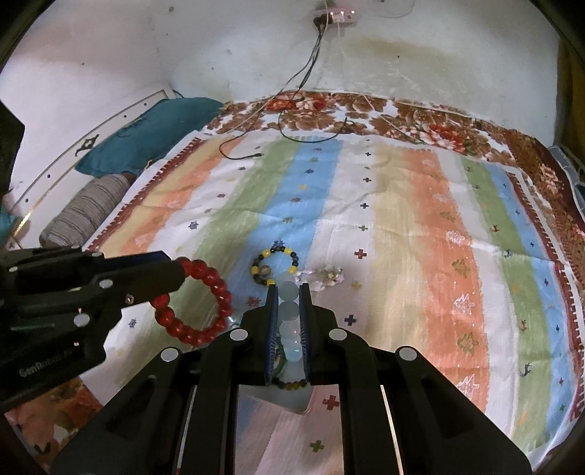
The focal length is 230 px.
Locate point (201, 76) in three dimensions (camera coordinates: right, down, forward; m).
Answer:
(-0.469, -0.841, 0.875)

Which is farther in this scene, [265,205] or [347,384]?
[265,205]

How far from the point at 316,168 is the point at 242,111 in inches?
22.43

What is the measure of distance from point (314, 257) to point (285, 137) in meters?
0.492

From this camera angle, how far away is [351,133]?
2.163 feet

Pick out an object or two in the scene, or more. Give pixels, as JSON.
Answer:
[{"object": "pale blue bead bracelet", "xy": [290, 322]}, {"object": "dark bead bracelet", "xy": [290, 384]}]

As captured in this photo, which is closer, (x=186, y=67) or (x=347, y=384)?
(x=347, y=384)

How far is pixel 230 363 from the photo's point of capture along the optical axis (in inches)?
2.46

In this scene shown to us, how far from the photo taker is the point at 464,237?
33.8 cm

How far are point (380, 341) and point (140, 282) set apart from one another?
0.269 meters

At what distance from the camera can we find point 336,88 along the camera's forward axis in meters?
0.782

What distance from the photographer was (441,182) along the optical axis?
462 millimetres

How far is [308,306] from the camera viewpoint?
96mm

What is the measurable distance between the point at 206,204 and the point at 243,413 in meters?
0.424

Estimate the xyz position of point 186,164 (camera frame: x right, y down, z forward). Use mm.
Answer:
(-345, -241, 649)

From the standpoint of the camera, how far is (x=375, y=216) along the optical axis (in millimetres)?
396

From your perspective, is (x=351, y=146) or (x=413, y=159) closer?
(x=413, y=159)

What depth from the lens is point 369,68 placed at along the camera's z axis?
2.194 ft
